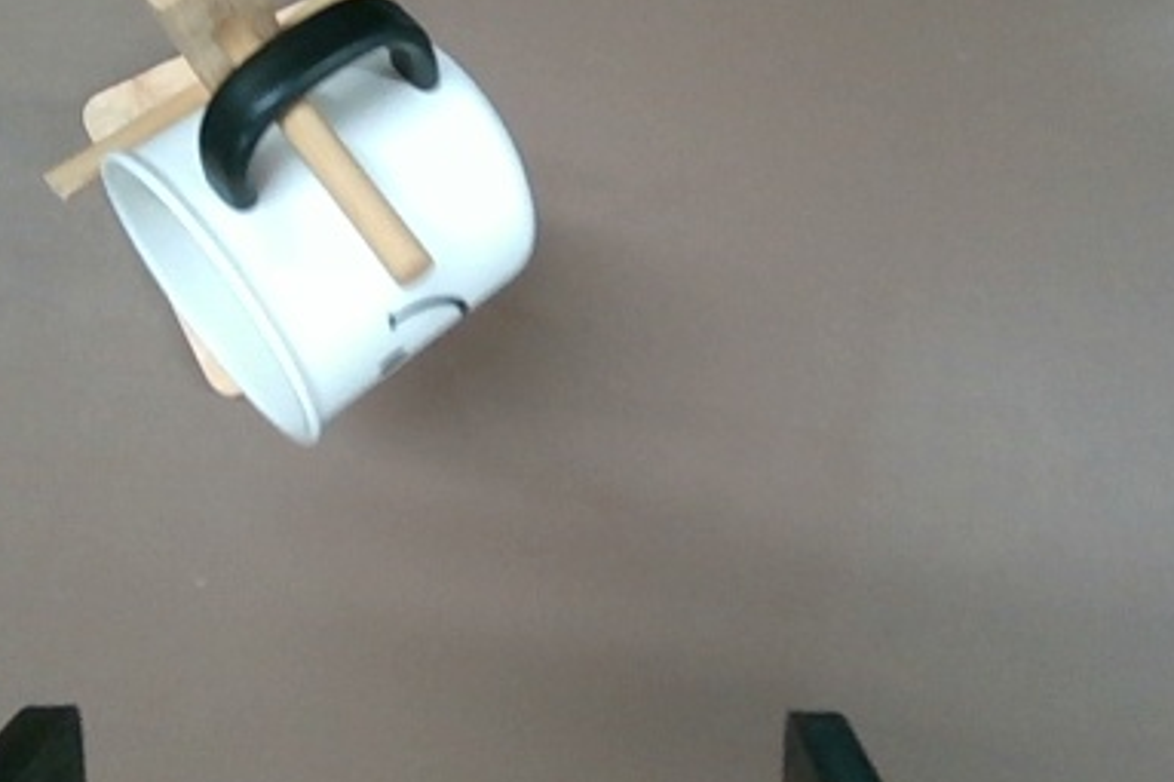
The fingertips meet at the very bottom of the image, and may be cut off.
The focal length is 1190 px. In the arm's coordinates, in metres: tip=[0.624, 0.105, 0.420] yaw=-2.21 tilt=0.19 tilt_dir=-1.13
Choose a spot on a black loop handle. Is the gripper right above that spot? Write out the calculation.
Black loop handle: at (311, 50)
Going straight down, the gripper lands at: (415, 521)
Offset right in the image: about -0.023 m
Offset up in the image: about 0.132 m
Image right, in the arm's axes = (cos(yaw), sin(yaw)) = (cos(-2.21), sin(-2.21)) = (-0.597, -0.803)
Image up, in the arm's axes = (-sin(yaw), cos(yaw)) = (0.803, -0.597)
Move = offset right * image right + offset up * image up = -0.023 * (-0.597, -0.803) + 0.132 * (0.803, -0.597) = (0.120, -0.060) m
Target = tip + move = (0.624, 0.105) + (0.120, -0.060) = (0.744, 0.045) m
Length of the move = sqrt(0.120^2 + (-0.060)^2) = 0.134 m
Lined up (within 0.02 m)? 0.134 >= 0.02, so no
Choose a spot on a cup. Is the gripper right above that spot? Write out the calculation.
Cup: at (249, 249)
Going straight down, the gripper lands at: (415, 521)
Offset right in the image: about -0.041 m
Offset up in the image: about 0.090 m
Image right, in the arm's axes = (cos(yaw), sin(yaw)) = (cos(-2.21), sin(-2.21)) = (-0.597, -0.803)
Image up, in the arm's axes = (-sin(yaw), cos(yaw)) = (0.803, -0.597)
Move = offset right * image right + offset up * image up = -0.041 * (-0.597, -0.803) + 0.090 * (0.803, -0.597) = (0.097, -0.021) m
Target = tip + move = (0.624, 0.105) + (0.097, -0.021) = (0.721, 0.084) m
Length of the move = sqrt(0.097^2 + (-0.021)^2) = 0.099 m
Lined up (within 0.02 m)? 0.099 >= 0.02, so no
